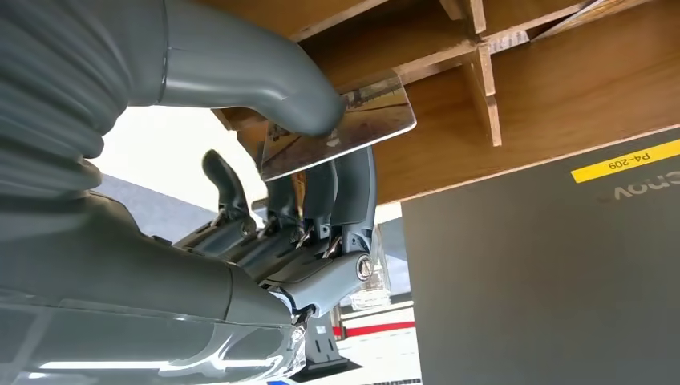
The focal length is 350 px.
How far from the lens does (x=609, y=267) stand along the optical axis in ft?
0.727

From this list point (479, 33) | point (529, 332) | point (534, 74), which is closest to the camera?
point (479, 33)

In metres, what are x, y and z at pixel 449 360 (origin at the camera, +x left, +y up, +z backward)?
(-0.079, -0.116, -0.244)

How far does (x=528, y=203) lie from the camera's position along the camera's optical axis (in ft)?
0.889

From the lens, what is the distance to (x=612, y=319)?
0.208 m

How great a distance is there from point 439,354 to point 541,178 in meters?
0.160

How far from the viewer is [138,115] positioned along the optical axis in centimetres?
30.3

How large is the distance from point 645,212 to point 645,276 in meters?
0.044

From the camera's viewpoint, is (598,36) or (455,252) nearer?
(598,36)

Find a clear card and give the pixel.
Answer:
[342, 129]

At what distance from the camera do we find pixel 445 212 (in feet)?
1.008

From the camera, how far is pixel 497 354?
0.230 metres

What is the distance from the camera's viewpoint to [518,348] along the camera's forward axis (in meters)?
0.225

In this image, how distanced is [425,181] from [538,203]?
0.509 feet

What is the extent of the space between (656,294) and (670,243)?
3.5cm

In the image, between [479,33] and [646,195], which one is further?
[646,195]

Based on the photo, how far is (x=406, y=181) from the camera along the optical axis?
0.167 metres

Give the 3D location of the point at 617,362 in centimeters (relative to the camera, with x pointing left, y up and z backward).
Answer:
(-16.0, -9.5, -19.7)
